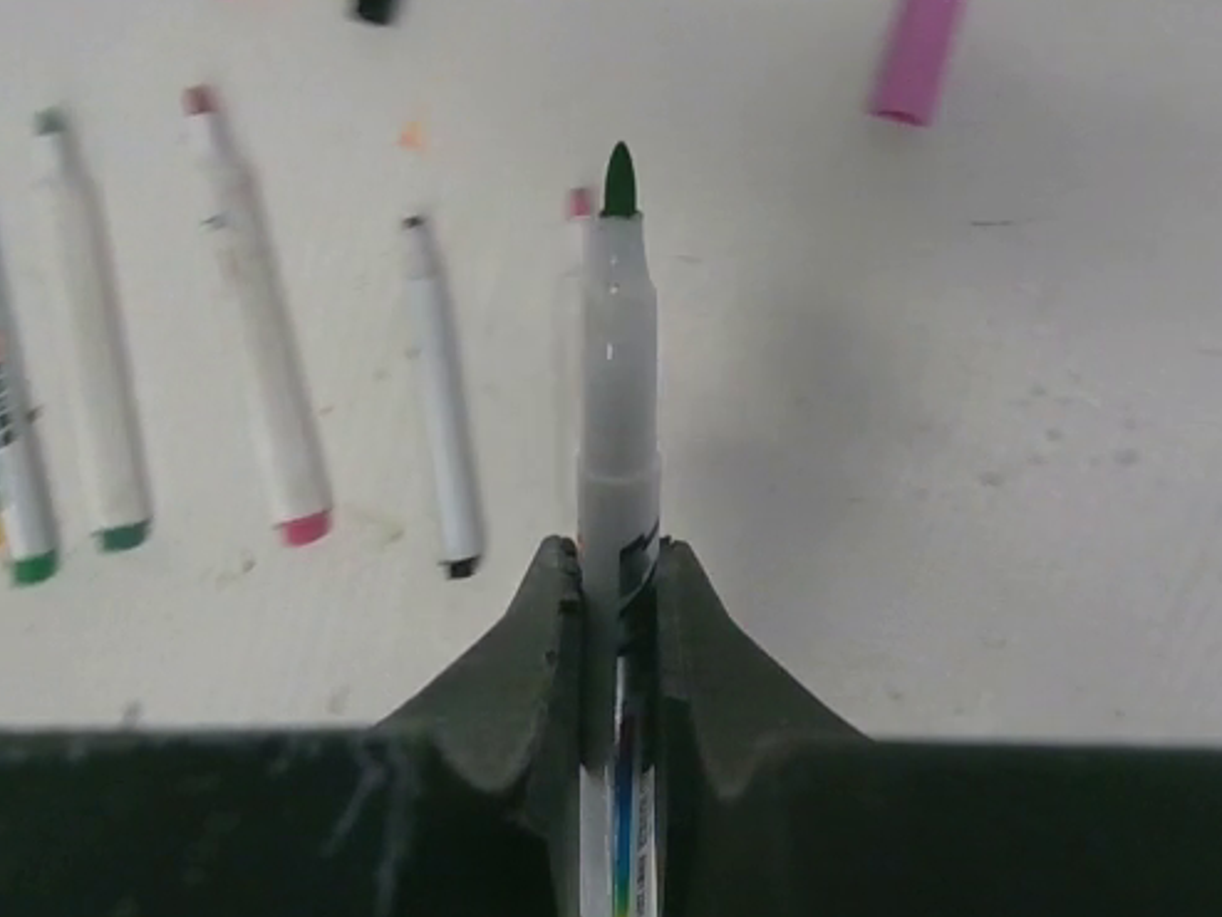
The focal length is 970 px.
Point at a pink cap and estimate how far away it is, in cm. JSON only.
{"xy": [908, 90], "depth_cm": 19.3}
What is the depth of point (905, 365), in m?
0.209
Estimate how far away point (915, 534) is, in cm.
21.4
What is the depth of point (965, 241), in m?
0.203
